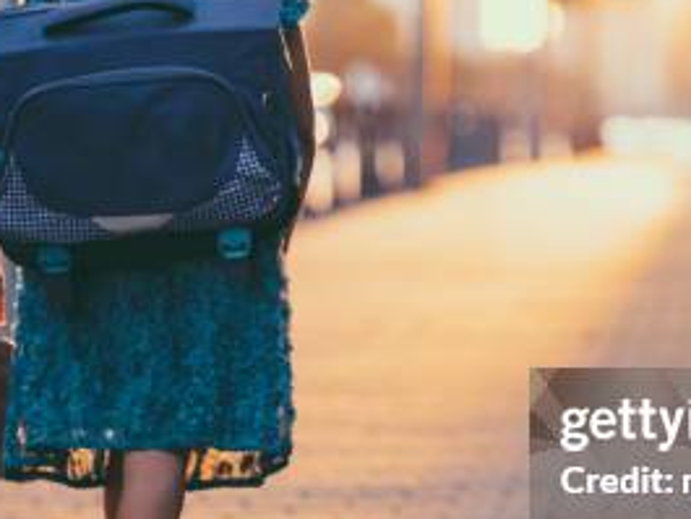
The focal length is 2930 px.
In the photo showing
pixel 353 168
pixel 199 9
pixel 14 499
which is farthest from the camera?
pixel 353 168

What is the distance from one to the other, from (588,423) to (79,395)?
438 centimetres

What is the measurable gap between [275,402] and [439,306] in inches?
410

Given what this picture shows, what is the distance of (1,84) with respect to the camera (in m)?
4.78

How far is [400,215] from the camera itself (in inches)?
1063

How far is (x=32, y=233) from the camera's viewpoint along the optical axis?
480 cm

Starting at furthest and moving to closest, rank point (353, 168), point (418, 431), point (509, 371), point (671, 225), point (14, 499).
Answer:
point (353, 168)
point (671, 225)
point (509, 371)
point (418, 431)
point (14, 499)

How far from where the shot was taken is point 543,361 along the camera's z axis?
40.0 feet

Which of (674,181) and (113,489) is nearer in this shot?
(113,489)

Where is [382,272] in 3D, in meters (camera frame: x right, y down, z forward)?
(0.23, 0.08, 18.14)

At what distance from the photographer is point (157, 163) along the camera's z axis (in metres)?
4.71

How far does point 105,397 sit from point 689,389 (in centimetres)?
590

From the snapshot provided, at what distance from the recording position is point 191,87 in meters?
4.68

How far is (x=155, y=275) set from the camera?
4900mm

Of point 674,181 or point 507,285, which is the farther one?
point 674,181

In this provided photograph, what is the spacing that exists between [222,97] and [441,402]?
19.4ft

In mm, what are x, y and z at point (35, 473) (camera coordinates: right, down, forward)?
(-534, 368, 5056)

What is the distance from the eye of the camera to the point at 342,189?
106 feet

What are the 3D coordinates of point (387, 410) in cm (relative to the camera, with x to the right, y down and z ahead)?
(15, 53, 1024)

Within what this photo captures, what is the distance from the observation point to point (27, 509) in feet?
25.4

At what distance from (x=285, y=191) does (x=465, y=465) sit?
4.06 m

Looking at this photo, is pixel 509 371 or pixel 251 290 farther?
pixel 509 371

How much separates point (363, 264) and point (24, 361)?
13989 millimetres
